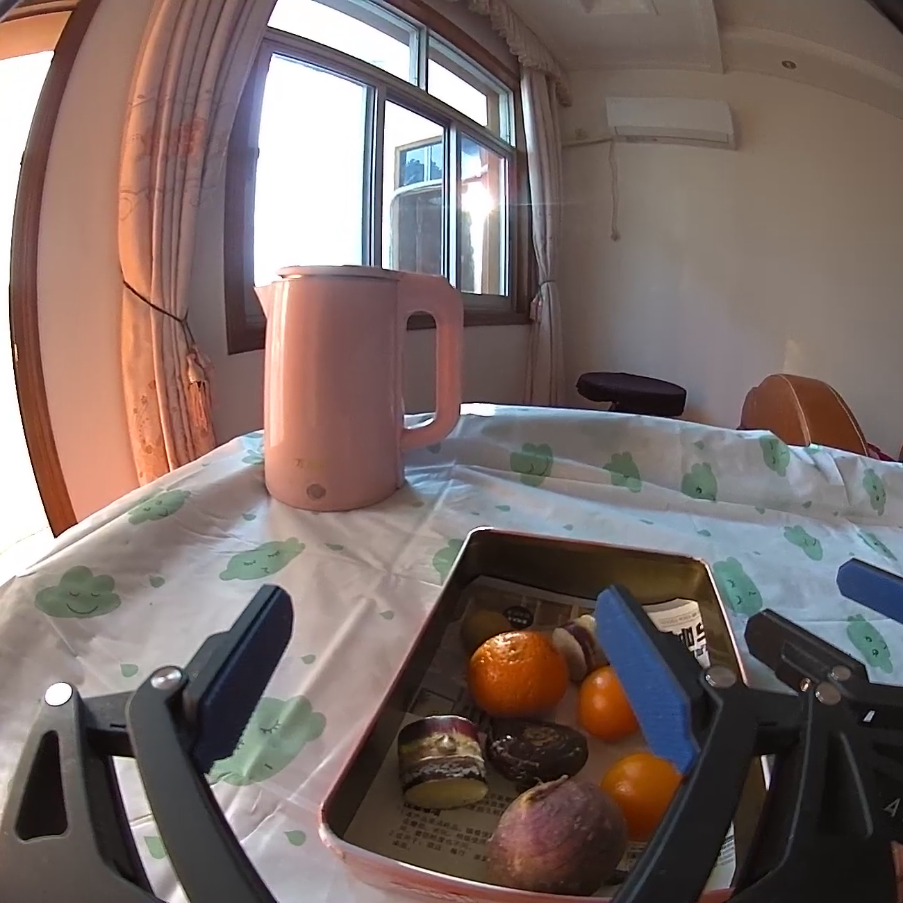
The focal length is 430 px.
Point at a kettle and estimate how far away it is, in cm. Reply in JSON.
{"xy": [336, 434], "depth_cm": 35.7}
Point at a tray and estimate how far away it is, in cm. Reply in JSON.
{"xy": [498, 562], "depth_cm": 26.4}
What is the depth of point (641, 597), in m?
0.241
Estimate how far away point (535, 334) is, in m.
2.281
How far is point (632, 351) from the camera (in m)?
2.296
